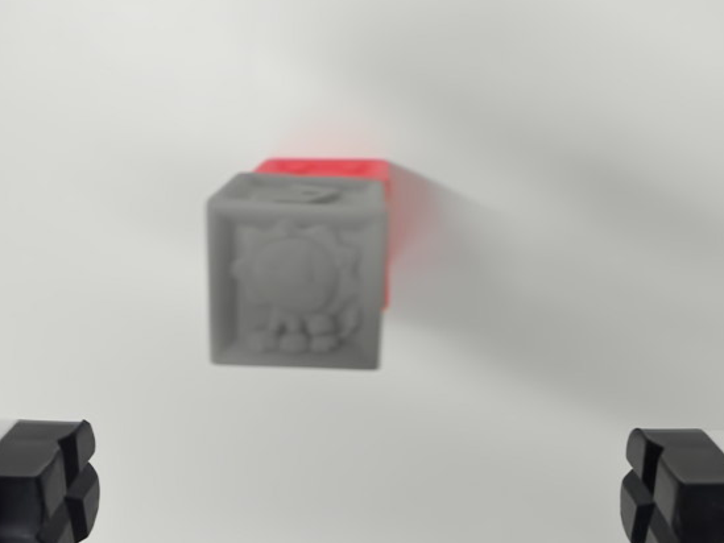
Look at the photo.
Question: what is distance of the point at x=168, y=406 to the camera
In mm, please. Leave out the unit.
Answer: 335

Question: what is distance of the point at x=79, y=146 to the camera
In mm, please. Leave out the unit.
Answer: 299

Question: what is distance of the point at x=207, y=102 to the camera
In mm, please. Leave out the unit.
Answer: 293

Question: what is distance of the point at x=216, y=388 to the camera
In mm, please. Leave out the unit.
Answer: 332

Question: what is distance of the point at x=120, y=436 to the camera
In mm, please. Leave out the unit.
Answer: 341

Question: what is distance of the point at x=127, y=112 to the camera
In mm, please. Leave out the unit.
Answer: 295

